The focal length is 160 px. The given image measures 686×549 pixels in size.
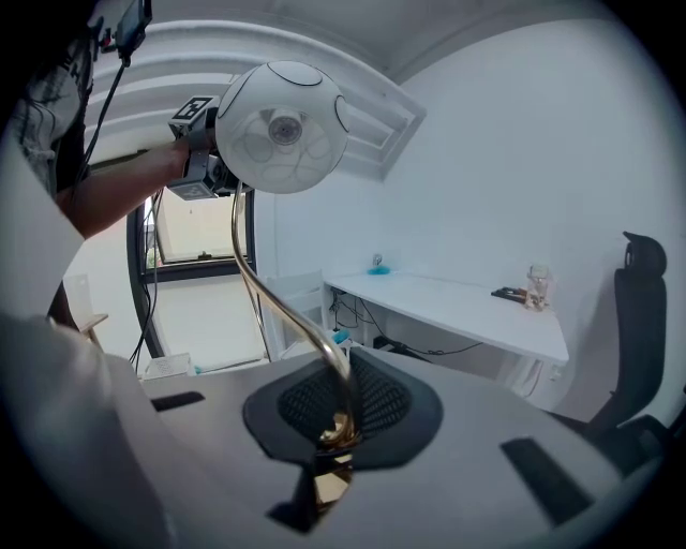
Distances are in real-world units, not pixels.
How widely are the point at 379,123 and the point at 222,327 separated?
2.056 metres

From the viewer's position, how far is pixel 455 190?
0.839 meters

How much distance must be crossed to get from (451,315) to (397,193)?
1089mm

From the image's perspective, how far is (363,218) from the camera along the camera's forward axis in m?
1.261

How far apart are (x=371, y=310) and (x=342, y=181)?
1.022 meters

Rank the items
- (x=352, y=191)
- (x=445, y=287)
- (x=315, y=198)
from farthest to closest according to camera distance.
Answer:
1. (x=352, y=191)
2. (x=315, y=198)
3. (x=445, y=287)

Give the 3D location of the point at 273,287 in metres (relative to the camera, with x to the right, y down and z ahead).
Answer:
(-0.373, 0.080, 0.791)

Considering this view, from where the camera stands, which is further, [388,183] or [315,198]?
[388,183]

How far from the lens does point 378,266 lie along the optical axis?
1.331 meters

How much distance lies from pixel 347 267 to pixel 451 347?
936mm

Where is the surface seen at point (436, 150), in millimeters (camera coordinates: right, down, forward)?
(621, -837, 870)

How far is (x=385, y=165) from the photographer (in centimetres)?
127.0

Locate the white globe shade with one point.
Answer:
(281,128)

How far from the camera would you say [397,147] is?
1131 mm

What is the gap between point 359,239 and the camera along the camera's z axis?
125.8 cm

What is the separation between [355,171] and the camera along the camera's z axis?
3.863ft

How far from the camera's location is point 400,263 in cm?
128.2

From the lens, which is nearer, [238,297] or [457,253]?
[457,253]
